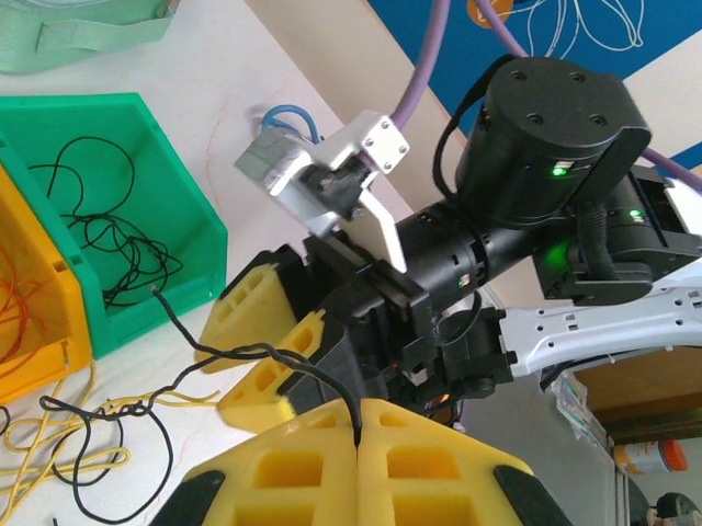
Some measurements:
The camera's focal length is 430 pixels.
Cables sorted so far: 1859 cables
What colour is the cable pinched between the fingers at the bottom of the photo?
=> The cable is black.
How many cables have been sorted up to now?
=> 1859 cables
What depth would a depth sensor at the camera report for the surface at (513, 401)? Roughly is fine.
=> The distance from the camera to the surface at (513, 401) is 68 cm.
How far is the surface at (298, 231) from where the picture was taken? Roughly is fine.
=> The distance from the camera to the surface at (298, 231) is 53 cm.
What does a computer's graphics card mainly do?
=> It produces the images that are shown on the screen.
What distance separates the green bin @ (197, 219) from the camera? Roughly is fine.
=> Looking through the camera, the green bin @ (197, 219) is about 36 cm away.
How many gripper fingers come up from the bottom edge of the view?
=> Two fingers
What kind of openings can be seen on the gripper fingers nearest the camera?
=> They have roughly rectangular hollows in them.
